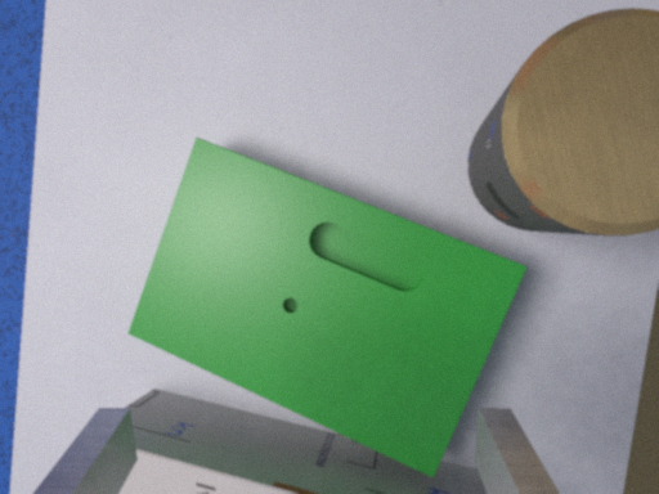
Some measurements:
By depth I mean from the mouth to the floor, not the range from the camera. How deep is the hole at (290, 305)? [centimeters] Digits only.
0.8
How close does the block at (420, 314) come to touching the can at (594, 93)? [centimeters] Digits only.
1.7
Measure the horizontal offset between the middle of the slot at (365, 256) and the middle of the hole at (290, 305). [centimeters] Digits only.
4.9
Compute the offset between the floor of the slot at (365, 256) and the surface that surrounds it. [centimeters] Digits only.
1.0
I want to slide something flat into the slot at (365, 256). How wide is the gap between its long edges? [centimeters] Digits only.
2.0
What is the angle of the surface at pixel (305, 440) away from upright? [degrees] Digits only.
0
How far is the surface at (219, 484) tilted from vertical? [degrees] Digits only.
90
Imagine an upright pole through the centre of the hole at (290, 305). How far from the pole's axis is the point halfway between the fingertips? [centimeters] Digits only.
3.8
